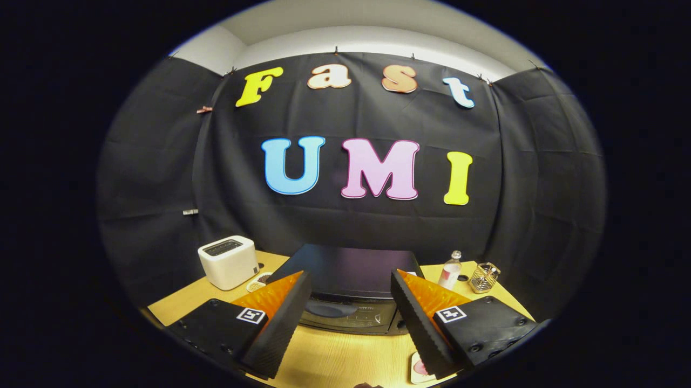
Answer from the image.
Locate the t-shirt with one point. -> No t-shirt visible.
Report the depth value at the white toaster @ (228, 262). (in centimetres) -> 43.6 cm.
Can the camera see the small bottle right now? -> Yes.
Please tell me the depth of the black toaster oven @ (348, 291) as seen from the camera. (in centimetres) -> 29.2 cm.
